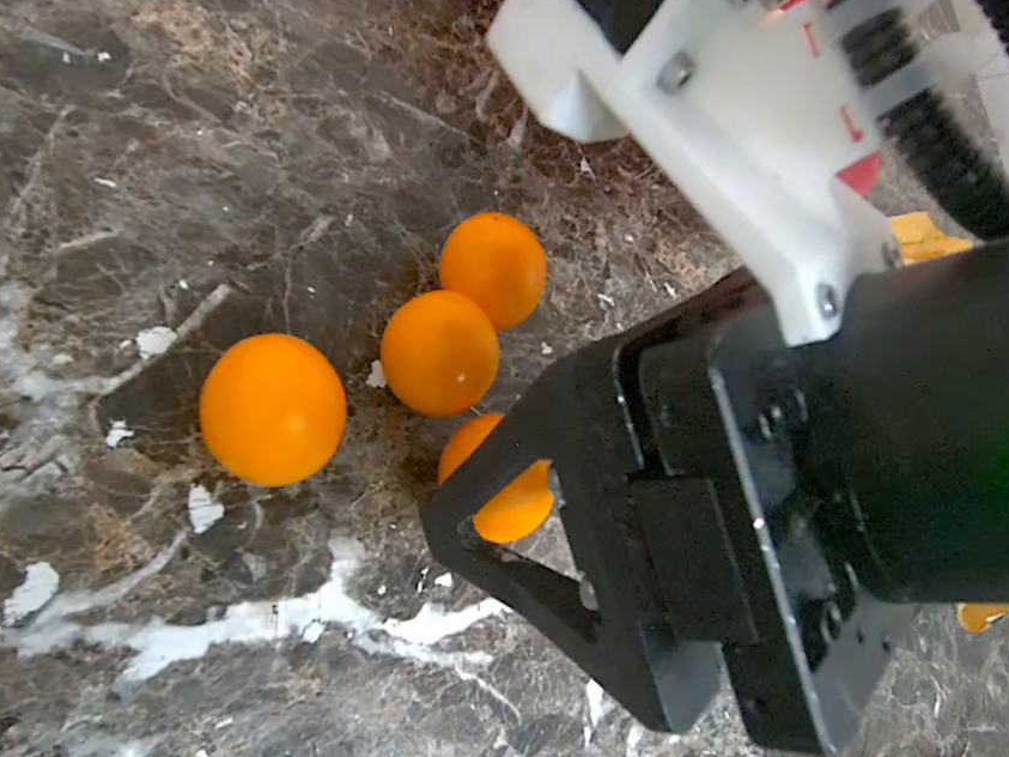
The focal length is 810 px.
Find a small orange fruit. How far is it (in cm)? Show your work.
Pixel: (274, 389)
Edges: (200, 410), (345, 410)
Span in pixels = 345 - 200 = 145 px
Real span ≈ 3.2 cm
Depth = focal length * real span / span in pixels = 810 * 3.2 / 145 = 17.9 cm
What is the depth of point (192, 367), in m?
0.199
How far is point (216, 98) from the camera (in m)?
0.221
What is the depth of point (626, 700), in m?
0.155
